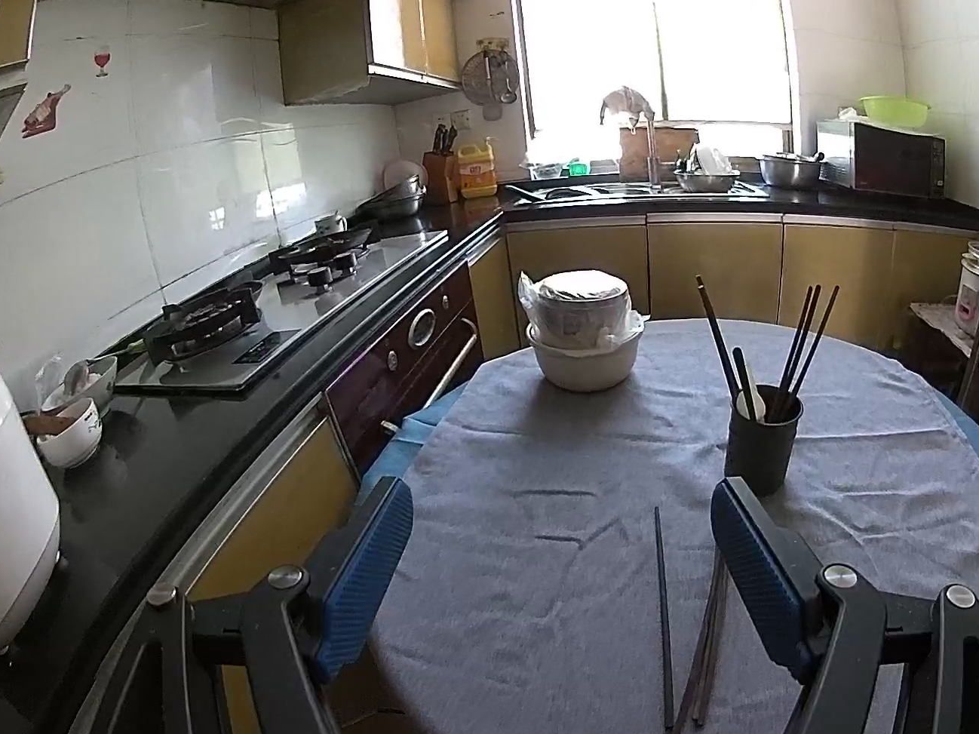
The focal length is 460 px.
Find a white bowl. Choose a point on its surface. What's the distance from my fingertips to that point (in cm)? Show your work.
Where the fingertips would meet: pixel (557, 481), depth ≈ 13.1 cm
White bowl: pixel (586, 372), depth ≈ 67.3 cm
Ahead = object depth − fingertip depth = 67.3 − 13.1 = 54.2 cm
Right of the fingertips ≈ 4.0 cm
Down from the fingertips ≈ -1.9 cm
Distance = √(ahead² + right² + down²) = √(54.2² + 4.0² + (-1.9)²) = 54.4 cm
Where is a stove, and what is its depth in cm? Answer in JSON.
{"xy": [209, 345], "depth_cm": 57.0}
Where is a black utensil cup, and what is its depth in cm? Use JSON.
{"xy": [757, 447], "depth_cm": 44.3}
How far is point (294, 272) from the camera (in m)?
0.85
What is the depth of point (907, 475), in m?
0.44
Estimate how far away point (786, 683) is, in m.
0.27
